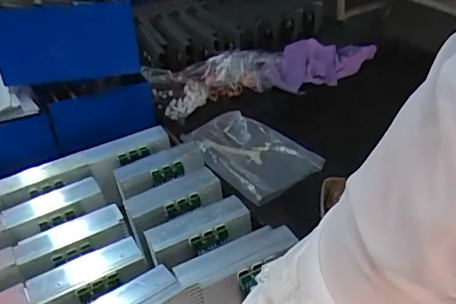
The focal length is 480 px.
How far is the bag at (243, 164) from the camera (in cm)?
101.2
